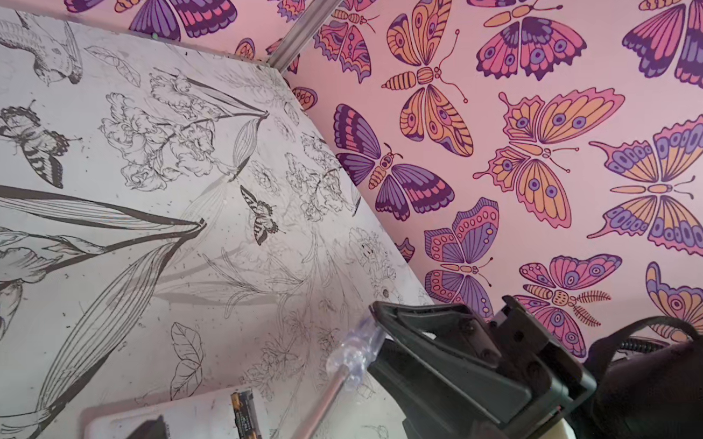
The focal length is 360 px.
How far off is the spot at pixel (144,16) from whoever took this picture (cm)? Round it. 53 centimetres
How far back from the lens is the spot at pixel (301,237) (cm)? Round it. 55 centimetres
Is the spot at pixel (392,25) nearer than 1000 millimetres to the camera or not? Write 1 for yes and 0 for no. 1
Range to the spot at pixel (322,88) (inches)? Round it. 34 inches
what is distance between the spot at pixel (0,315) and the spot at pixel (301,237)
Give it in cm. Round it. 37 centimetres
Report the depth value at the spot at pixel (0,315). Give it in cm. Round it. 22 centimetres
